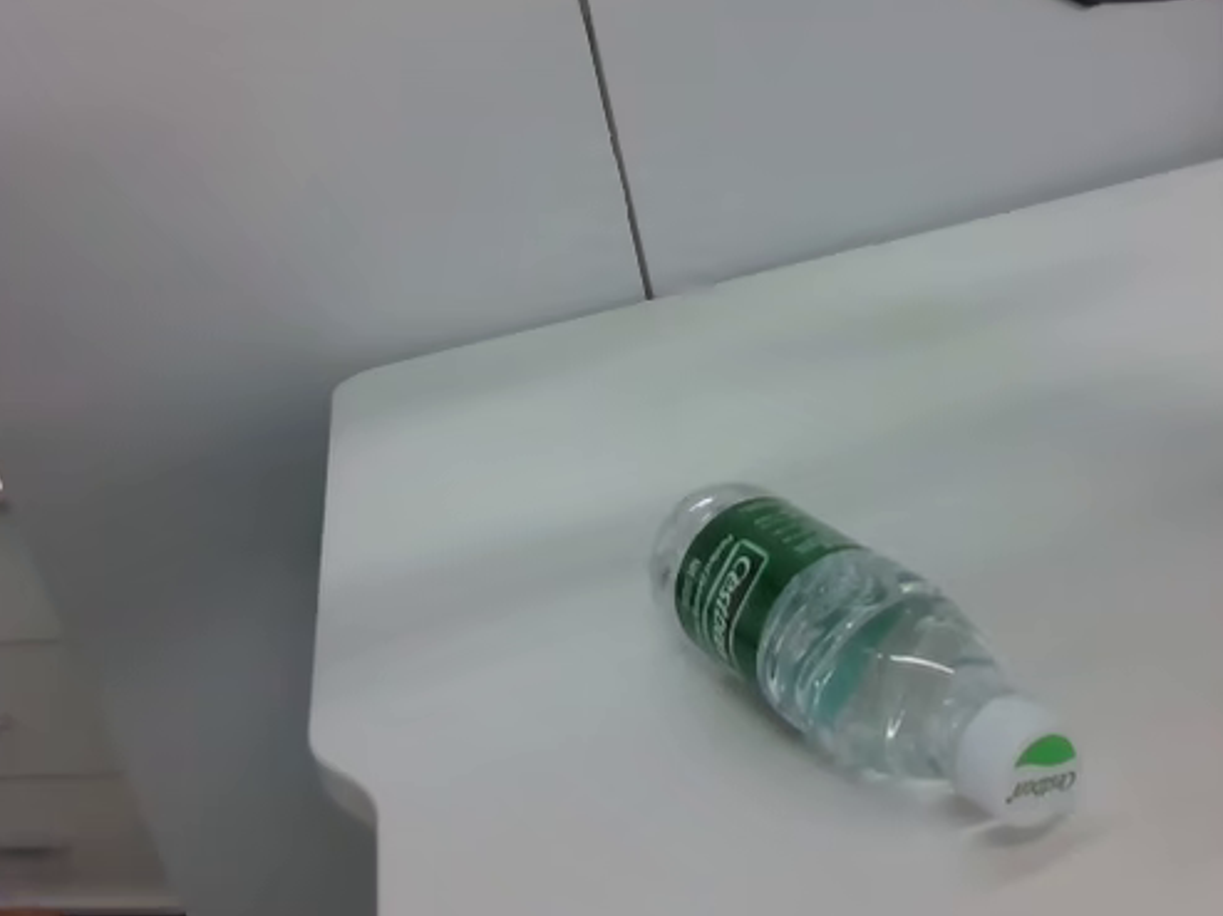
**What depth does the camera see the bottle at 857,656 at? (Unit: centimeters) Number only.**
44

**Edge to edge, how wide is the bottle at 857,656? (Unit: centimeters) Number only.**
6

